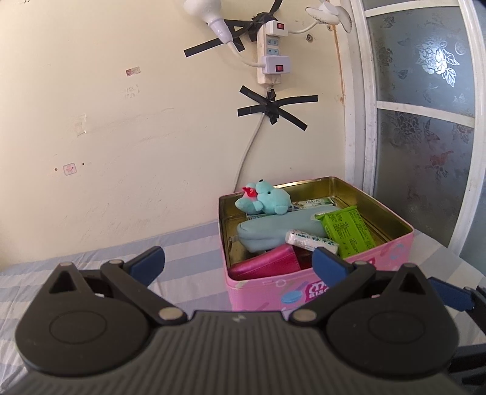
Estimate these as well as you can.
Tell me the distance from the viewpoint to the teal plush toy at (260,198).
471 mm
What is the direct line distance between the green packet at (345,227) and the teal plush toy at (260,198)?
187 mm
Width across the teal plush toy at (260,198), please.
66 mm
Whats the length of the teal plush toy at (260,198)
100 mm
